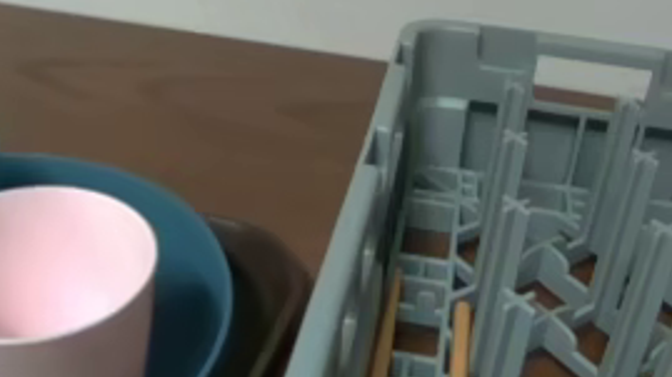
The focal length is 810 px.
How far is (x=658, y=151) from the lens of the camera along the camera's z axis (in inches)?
17.04

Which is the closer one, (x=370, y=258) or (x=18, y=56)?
(x=370, y=258)

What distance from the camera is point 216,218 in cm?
41.2

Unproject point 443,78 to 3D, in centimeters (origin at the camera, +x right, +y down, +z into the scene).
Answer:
(5.8, -5.9, 43.3)

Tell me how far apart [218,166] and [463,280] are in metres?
0.173

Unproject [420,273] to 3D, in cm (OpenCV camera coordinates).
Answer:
(4.0, 3.9, 38.0)

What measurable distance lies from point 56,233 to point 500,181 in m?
0.185

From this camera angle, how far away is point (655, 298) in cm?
29.8

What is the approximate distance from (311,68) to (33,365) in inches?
15.39

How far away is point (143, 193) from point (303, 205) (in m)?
0.103

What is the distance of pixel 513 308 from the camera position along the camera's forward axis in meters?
0.245

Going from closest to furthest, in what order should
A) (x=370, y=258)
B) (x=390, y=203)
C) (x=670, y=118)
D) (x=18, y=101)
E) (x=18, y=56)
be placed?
(x=370, y=258) < (x=390, y=203) < (x=670, y=118) < (x=18, y=101) < (x=18, y=56)

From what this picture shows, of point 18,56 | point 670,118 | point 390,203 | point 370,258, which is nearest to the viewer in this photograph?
point 370,258

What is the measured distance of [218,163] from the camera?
1.582 feet

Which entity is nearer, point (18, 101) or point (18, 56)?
point (18, 101)

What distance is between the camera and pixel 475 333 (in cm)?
33.0

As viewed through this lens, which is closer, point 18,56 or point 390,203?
point 390,203

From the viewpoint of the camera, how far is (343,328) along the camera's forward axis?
232 mm

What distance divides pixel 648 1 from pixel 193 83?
12.84 inches

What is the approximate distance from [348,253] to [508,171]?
4.90 inches

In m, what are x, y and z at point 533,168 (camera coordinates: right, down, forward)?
(0.111, -0.012, 0.455)

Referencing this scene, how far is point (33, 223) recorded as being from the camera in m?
0.296

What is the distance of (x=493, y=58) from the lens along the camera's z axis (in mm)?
426
